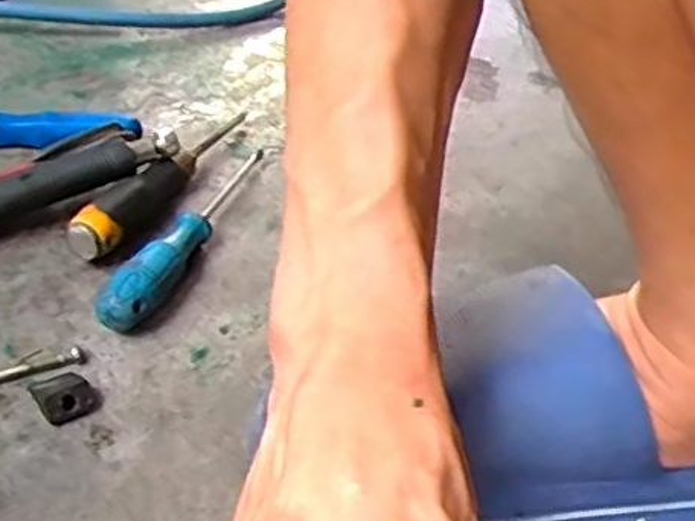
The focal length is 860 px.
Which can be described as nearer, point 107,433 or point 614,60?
point 614,60

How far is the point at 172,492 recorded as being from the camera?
371 mm

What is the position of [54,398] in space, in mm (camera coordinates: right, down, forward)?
(-134, 63, 386)

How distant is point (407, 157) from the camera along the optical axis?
28.2 centimetres

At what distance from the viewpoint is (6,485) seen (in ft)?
1.189

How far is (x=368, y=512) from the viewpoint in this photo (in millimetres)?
241

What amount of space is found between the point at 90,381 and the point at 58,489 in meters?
0.067

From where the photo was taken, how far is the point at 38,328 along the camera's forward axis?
1.436ft

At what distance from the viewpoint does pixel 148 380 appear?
1.379ft

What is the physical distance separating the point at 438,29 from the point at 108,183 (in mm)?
278

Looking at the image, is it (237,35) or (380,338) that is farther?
(237,35)

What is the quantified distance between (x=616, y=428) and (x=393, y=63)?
0.171 meters

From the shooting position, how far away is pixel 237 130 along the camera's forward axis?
24.25 inches

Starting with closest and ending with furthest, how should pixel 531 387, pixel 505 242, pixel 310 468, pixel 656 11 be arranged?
1. pixel 656 11
2. pixel 310 468
3. pixel 531 387
4. pixel 505 242

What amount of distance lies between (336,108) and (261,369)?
189 millimetres

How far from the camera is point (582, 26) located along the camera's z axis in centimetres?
22.7

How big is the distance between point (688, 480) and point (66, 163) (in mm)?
366

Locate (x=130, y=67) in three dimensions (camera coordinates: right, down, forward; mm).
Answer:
(-179, -159, 696)

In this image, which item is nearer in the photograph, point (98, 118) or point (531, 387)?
point (531, 387)

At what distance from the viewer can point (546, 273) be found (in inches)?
15.73

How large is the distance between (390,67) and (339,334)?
9.2 centimetres

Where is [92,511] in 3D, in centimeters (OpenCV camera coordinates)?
(-10.8, 10.6, 35.9)

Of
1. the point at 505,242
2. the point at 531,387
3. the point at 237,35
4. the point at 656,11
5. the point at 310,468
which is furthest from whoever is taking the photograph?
the point at 237,35
